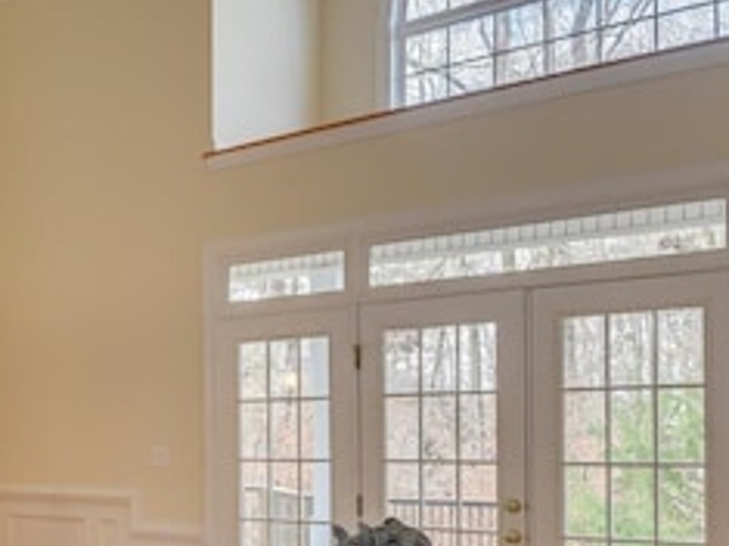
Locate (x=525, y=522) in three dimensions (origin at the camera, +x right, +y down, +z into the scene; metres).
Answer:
(0.74, 1.19, 4.69)

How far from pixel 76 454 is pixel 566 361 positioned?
3.05 metres

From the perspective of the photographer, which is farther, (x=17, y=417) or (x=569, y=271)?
(x=17, y=417)

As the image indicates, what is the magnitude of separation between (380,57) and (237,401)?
7.83 feet

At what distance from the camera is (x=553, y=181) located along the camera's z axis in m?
4.83

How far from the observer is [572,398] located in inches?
185

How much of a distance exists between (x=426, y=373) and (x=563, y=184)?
1090 mm

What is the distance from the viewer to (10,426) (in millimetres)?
6175

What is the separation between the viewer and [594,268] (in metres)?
4.71

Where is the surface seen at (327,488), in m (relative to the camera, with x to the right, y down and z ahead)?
(-0.21, 1.17, 5.21)

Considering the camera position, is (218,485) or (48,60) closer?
(218,485)

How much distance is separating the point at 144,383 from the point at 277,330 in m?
0.97

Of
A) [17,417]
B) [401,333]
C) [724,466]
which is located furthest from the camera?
[17,417]

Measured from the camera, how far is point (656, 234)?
466 cm

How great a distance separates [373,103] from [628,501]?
2.99 meters

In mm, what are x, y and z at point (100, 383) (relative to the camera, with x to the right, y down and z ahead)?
(-1648, 683, 5895)

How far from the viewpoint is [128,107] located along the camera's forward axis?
6.03m

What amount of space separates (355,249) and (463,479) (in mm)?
1317

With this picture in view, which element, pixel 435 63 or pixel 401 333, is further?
pixel 435 63

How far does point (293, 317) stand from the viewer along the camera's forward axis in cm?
538

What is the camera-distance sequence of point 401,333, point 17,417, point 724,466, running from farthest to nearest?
1. point 17,417
2. point 401,333
3. point 724,466

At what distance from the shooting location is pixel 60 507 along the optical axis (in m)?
5.88

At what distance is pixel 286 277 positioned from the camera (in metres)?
5.48
